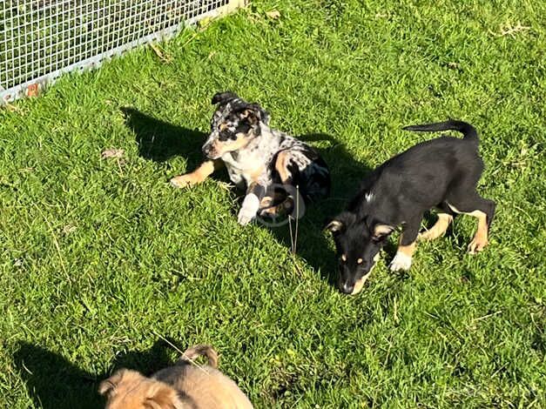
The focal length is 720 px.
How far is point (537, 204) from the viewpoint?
21.0 feet

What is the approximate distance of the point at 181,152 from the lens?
6.79 m

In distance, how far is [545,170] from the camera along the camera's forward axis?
6811mm

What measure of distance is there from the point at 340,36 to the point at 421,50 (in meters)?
0.98

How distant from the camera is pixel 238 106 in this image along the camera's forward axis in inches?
243

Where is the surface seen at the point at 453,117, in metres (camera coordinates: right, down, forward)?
(1.88, -0.90, 7.48)

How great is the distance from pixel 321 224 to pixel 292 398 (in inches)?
72.5

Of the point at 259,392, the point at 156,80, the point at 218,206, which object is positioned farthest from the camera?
the point at 156,80

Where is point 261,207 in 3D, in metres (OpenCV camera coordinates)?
(-0.10, 0.03, 6.28)

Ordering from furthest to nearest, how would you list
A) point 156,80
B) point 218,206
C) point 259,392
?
point 156,80 > point 218,206 > point 259,392

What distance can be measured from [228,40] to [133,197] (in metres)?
2.84

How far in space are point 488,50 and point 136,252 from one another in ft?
16.7

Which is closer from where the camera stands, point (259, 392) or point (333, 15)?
point (259, 392)

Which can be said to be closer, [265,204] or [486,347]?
[486,347]

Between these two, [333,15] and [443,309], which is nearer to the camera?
[443,309]

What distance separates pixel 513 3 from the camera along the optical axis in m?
9.27

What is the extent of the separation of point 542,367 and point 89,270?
11.1 feet

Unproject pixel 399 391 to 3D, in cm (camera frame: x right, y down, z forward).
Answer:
(85, 125, 481)

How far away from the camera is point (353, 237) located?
5.23 metres

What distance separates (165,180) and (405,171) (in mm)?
2214

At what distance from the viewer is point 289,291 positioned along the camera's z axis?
5.51 metres

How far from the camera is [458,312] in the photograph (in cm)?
539

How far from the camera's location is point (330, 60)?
8.16m
